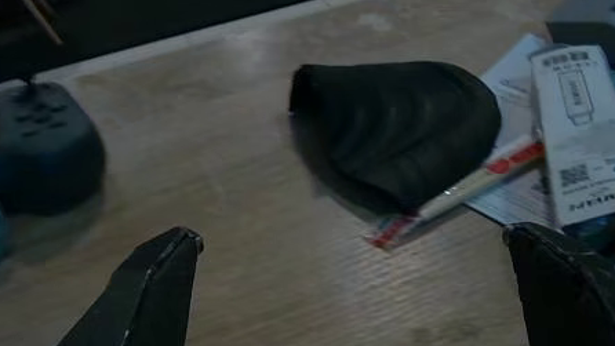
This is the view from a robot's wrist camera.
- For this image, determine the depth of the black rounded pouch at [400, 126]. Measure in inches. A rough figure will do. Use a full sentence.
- From where the picture was taken, the black rounded pouch at [400, 126] is about 11 in away.
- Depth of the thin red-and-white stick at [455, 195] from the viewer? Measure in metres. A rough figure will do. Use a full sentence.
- From where the picture was taken, the thin red-and-white stick at [455, 195] is about 0.24 m away.
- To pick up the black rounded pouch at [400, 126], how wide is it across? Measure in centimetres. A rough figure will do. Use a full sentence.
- The black rounded pouch at [400, 126] is approximately 10 cm in width.
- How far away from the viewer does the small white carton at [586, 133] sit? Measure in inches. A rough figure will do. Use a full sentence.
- The estimated depth of the small white carton at [586, 133] from the camera is 9 in.
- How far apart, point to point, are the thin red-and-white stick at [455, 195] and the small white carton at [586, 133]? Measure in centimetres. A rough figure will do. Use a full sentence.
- The segment joining the thin red-and-white stick at [455, 195] and the small white carton at [586, 133] has a length of 6 cm.
